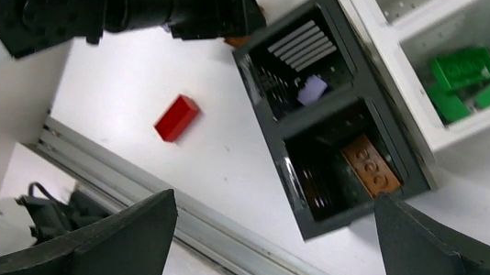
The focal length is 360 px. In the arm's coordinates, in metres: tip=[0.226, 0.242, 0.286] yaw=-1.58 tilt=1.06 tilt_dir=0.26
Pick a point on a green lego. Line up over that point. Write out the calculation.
Green lego: pixel (470, 67)
Where the gripper would land: (361, 201)
Offset right in the picture ≈ 0.081 m
Offset up in the picture ≈ 0.118 m
Picture right, in the arm's axes = (cos(yaw), sin(yaw)) = (cos(-1.58), sin(-1.58)) = (-0.009, -1.000)
Picture up, in the arm's axes = (-sin(yaw), cos(yaw)) = (1.000, -0.009)
Move = offset right × picture right + offset up × picture up = 0.081 × (-0.009, -1.000) + 0.118 × (1.000, -0.009) = (0.117, -0.082) m
New position = tip + move = (0.226, 0.242) + (0.117, -0.082) = (0.343, 0.160) m
Length of the move = √(0.117² + (-0.082)²) = 0.143 m
Lined up already (within 0.02 m)? 0.143 ≥ 0.02, so no
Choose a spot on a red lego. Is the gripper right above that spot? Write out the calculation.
Red lego: pixel (183, 111)
Where the gripper would land: (361, 201)
Offset right in the picture ≈ -0.273 m
Offset up in the picture ≈ 0.122 m
Picture right, in the arm's axes = (cos(yaw), sin(yaw)) = (cos(-1.58), sin(-1.58)) = (-0.009, -1.000)
Picture up, in the arm's axes = (-sin(yaw), cos(yaw)) = (1.000, -0.009)
Move = offset right × picture right + offset up × picture up = -0.273 × (-0.009, -1.000) + 0.122 × (1.000, -0.009) = (0.124, 0.272) m
New position = tip + move = (0.226, 0.242) + (0.124, 0.272) = (0.350, 0.514) m
Length of the move = √(0.124² + 0.272²) = 0.299 m
Lined up (within 0.02 m)? 0.299 ≥ 0.02, so no
